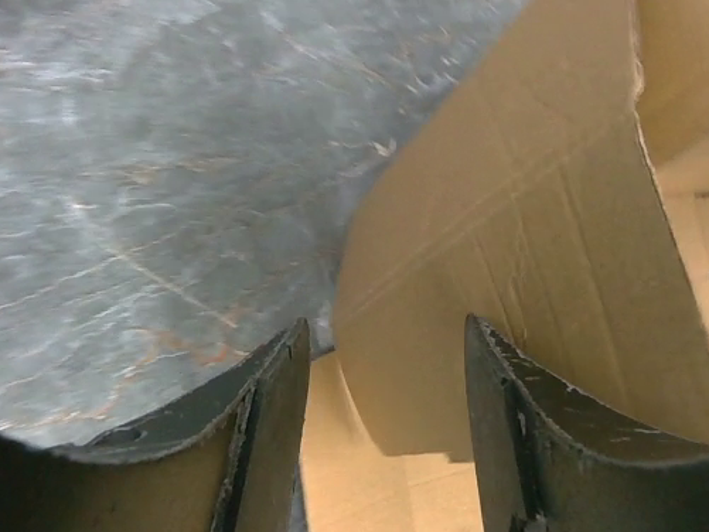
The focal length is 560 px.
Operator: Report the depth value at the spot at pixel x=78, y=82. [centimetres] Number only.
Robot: 24.0
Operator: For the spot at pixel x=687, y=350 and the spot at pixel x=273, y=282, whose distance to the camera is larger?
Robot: spot at pixel x=273, y=282
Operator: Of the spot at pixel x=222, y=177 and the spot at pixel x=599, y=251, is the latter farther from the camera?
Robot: no
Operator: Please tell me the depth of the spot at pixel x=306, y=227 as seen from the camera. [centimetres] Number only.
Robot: 26.6
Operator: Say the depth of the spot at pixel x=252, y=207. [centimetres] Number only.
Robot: 25.8
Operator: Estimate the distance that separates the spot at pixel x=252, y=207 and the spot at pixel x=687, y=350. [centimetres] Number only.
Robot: 19.7
